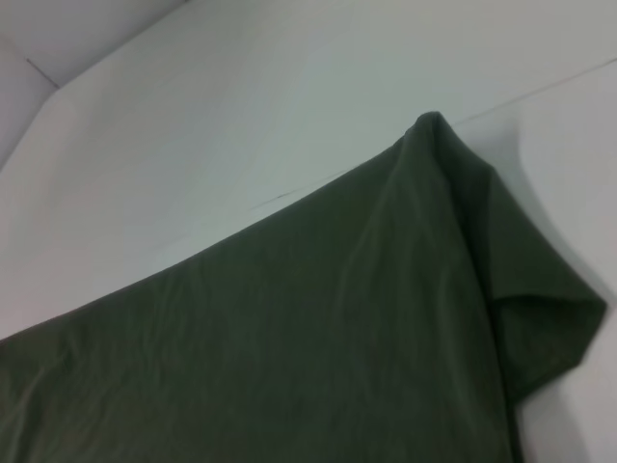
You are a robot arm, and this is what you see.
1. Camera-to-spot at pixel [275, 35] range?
about 696 millimetres
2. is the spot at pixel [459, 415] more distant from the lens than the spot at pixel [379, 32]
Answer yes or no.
no
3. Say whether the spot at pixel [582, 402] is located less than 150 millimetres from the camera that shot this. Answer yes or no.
no
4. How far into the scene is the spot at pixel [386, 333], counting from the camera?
about 311 millimetres
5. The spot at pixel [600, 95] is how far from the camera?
about 336 millimetres
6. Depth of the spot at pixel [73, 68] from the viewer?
about 1176 millimetres
